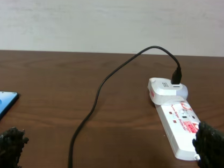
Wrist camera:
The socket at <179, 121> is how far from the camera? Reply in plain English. Estimated at 30.7 cm.
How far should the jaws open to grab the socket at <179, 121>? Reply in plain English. Around 6.2 cm across.
